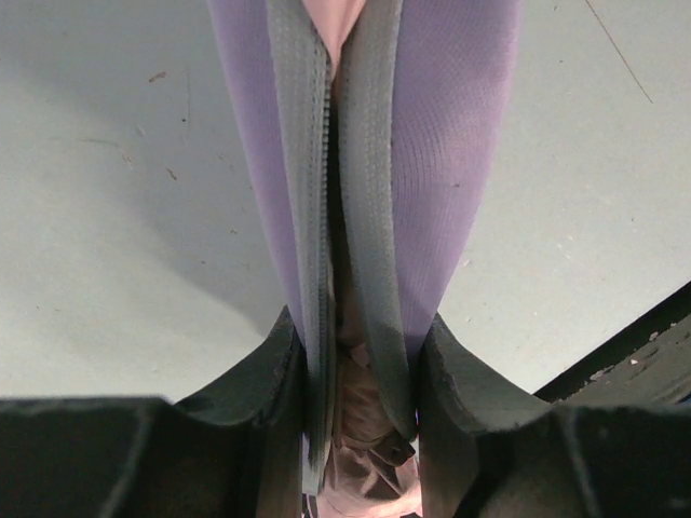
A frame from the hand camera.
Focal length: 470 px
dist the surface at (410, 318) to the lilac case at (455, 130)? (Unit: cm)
About 4.4 cm, straight-line.

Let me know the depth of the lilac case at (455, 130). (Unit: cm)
Estimated at 9.6 cm.

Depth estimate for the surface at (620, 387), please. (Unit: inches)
That's 10.0 in.

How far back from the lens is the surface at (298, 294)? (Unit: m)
Somewhere near 0.107 m.

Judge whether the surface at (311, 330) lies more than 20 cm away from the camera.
no

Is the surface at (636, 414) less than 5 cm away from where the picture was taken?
yes

